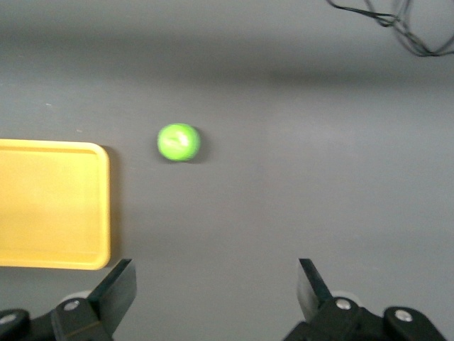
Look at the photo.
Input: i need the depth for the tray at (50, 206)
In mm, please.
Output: ~579 mm.
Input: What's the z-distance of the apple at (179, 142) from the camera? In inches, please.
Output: ~19.9 in.
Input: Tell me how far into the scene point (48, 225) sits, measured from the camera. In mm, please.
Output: ~583 mm.
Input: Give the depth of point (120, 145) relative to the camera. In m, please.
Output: ~0.569 m.
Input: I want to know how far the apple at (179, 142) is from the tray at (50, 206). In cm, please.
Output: ~32.3 cm.
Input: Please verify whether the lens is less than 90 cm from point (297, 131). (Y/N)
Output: Y.
